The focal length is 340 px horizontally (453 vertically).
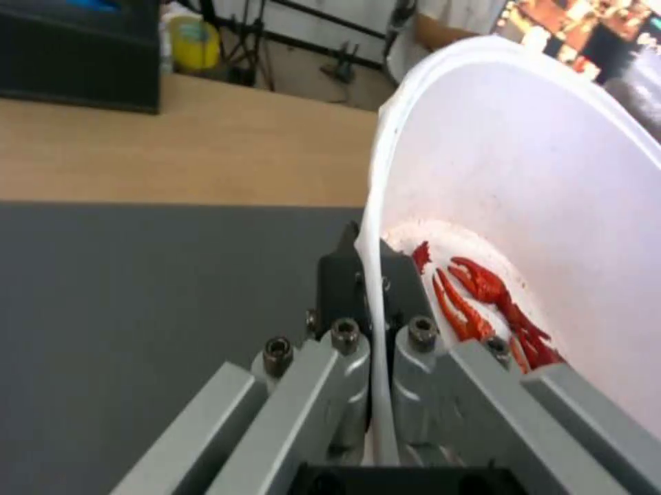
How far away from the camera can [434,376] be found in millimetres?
90

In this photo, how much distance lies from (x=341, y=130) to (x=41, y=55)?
0.502m

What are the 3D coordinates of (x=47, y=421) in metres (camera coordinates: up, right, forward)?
(-0.107, -0.235, 0.274)

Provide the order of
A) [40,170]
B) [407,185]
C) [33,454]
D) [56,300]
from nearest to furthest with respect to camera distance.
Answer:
1. [407,185]
2. [33,454]
3. [56,300]
4. [40,170]

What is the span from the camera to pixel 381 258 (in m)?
0.126

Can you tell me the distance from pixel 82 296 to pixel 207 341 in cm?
12.8

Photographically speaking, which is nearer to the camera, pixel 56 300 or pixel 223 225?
pixel 56 300

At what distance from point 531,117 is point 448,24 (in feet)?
6.550

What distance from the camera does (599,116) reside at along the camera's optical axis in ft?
0.626

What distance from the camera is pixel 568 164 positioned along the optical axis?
20.7 centimetres

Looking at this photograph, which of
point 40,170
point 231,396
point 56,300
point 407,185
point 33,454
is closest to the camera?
point 231,396

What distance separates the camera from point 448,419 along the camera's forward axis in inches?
3.39

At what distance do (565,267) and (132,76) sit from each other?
55.2cm

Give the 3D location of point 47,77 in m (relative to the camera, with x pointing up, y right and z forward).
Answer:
(0.174, -0.380, 0.446)

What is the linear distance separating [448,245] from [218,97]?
53.6 centimetres

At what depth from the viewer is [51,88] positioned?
45.5 centimetres

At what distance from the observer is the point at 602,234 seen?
207mm

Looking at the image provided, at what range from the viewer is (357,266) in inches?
4.80

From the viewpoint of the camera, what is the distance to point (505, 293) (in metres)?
0.216

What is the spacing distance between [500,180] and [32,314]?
0.412 metres

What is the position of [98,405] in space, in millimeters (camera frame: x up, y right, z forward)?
(-104, -206, 294)

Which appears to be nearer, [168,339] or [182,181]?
[168,339]

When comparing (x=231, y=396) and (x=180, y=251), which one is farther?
(x=180, y=251)
